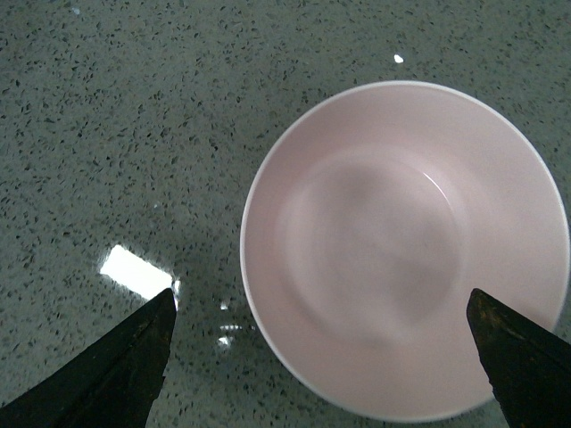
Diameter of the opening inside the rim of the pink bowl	11.3 cm
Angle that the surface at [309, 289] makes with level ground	0°
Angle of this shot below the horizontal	83°
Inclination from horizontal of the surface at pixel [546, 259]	68°
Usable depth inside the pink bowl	4.4 cm
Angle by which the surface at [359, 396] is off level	68°
